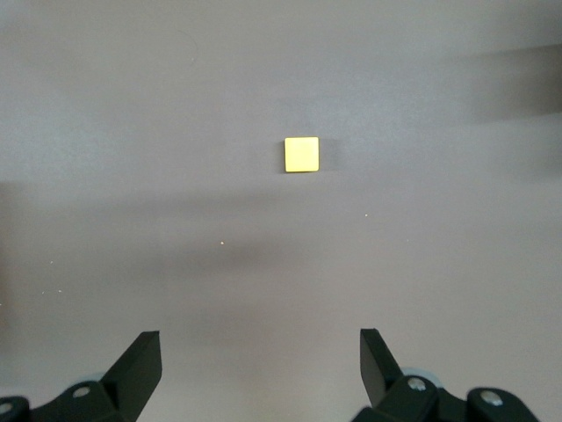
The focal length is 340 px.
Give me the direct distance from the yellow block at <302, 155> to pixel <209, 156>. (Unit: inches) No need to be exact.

6

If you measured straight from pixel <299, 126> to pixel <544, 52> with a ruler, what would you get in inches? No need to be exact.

15

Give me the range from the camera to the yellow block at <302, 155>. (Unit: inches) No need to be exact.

20

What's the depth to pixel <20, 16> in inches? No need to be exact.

21

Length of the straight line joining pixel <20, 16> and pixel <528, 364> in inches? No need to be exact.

40

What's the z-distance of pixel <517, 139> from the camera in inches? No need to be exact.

21

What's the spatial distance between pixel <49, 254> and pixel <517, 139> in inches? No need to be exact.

32

